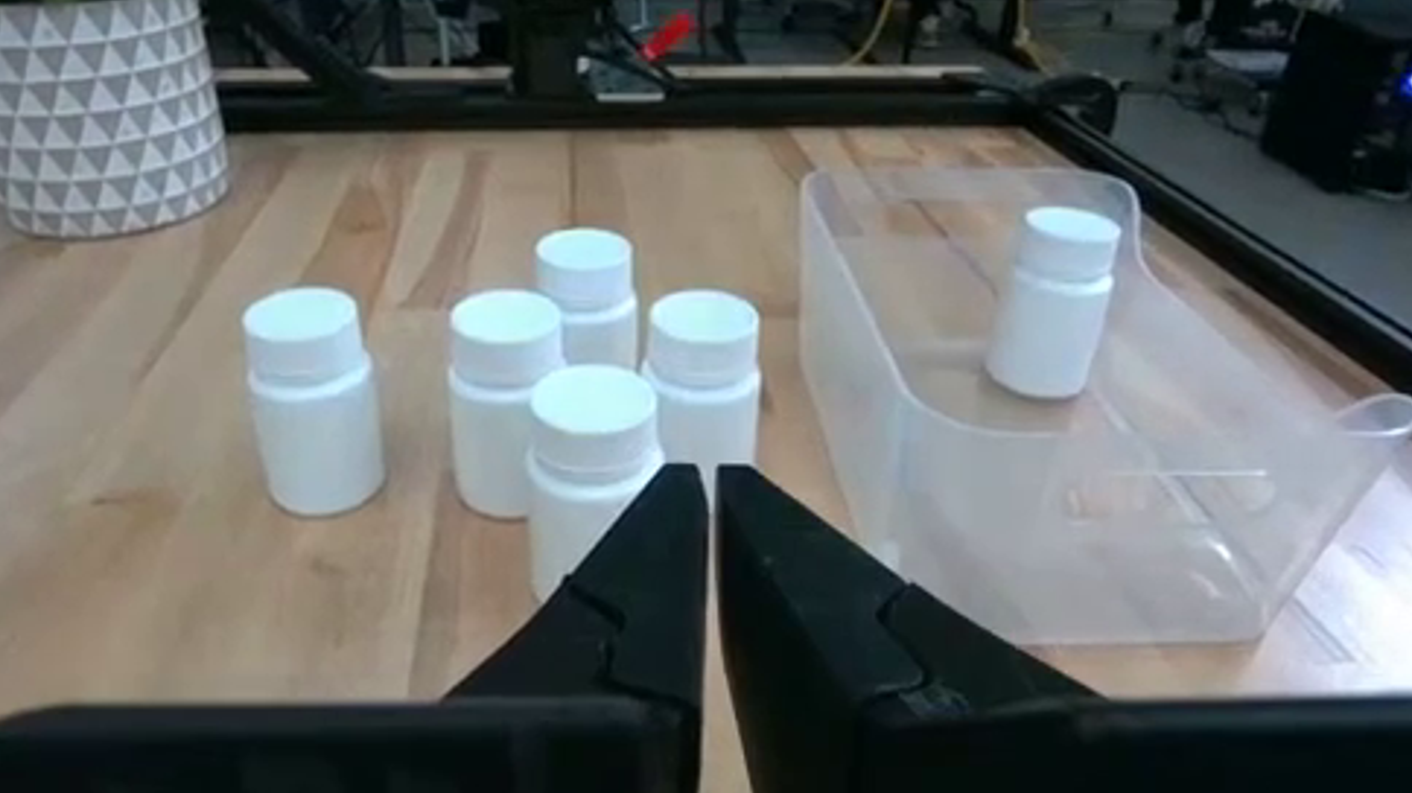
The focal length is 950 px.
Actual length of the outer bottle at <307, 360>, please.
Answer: It comes to about 7.8 cm.
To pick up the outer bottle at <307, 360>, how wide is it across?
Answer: About 3.9 cm, judging by the image.
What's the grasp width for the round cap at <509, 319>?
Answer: Probably around 3.5 cm.
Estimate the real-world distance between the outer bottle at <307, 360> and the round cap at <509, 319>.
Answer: That's roughly 6.4 cm.
